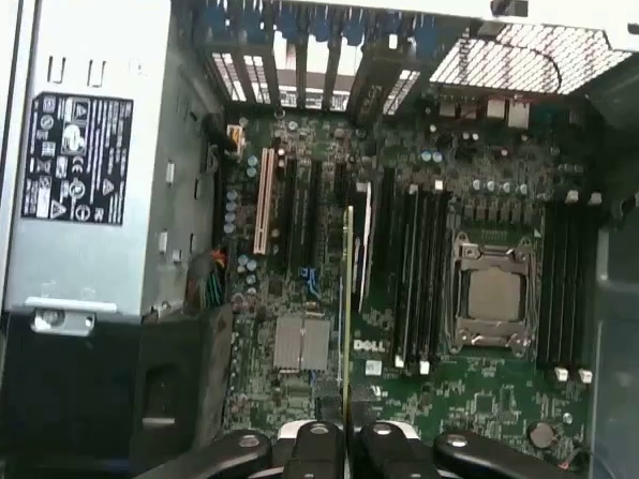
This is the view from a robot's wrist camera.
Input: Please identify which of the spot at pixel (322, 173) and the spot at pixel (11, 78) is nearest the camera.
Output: The spot at pixel (11, 78).
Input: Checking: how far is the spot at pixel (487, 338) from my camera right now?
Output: 35.7 cm.
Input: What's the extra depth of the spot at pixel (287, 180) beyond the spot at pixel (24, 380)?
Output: 15.4 cm.
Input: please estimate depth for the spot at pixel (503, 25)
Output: 22.1 cm.
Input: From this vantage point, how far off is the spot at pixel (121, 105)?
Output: 21.0 cm.
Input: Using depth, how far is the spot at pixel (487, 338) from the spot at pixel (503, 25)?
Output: 24.2 cm.
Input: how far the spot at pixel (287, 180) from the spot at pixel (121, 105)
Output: 16.4 cm.
